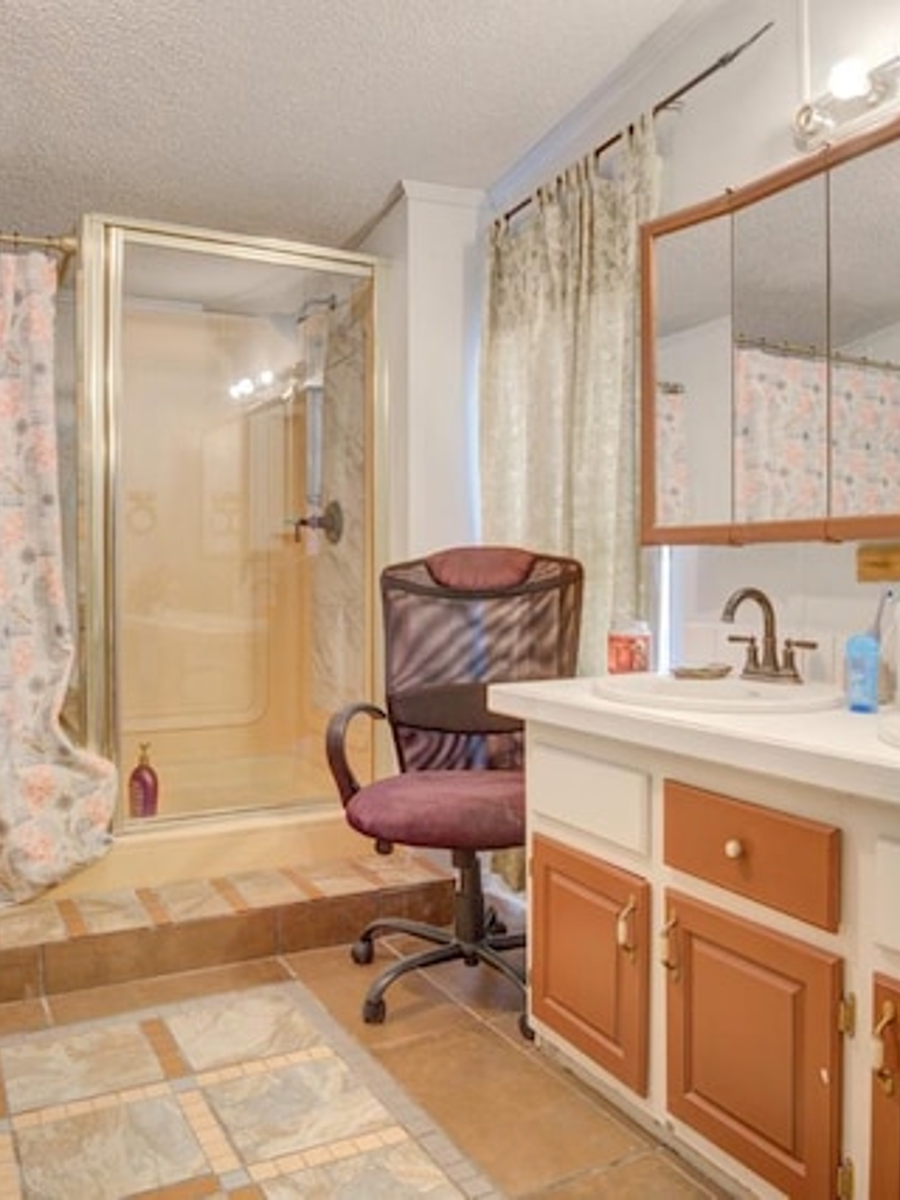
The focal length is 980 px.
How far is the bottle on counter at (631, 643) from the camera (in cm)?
235.5
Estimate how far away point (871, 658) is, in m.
1.734
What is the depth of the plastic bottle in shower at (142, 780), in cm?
327.8
